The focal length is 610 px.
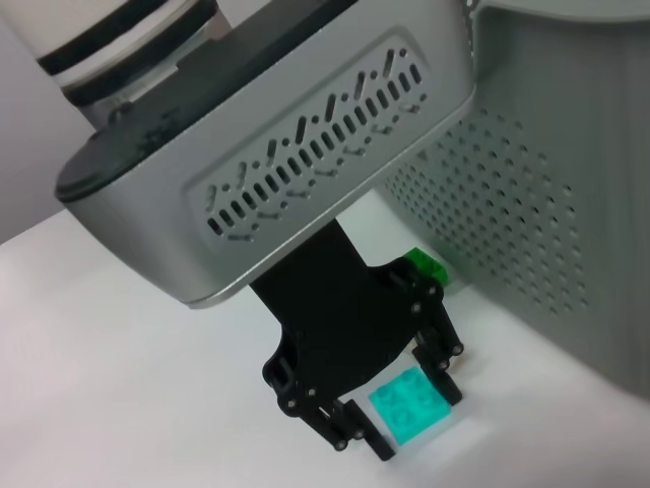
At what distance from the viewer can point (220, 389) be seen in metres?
0.387

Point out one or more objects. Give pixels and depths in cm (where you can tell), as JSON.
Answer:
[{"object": "teal block", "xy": [408, 405], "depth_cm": 31.0}, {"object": "green block", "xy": [428, 267]}, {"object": "bin", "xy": [507, 224], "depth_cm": 27.9}]

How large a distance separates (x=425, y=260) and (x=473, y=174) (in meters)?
0.114

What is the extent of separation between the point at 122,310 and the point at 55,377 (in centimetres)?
6.8

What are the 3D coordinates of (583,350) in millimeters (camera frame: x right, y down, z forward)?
(119, 48, 293)

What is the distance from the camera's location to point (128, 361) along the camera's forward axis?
44.2cm

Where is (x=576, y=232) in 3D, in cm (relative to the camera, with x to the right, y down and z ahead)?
(9.3, -0.6, 23.7)

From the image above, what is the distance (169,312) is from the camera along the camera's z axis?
469mm

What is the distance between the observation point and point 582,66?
0.177 meters

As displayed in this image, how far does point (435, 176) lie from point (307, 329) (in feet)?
0.437

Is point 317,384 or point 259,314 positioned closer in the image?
point 317,384

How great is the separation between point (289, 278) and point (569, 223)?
109mm

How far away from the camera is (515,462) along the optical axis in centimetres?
28.3

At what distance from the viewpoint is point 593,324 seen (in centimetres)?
26.8

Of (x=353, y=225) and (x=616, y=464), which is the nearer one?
(x=616, y=464)

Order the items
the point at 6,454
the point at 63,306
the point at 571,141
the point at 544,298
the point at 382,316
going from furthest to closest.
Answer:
the point at 63,306
the point at 6,454
the point at 544,298
the point at 382,316
the point at 571,141

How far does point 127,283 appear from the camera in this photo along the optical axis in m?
0.523

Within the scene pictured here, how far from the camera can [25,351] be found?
0.499 meters
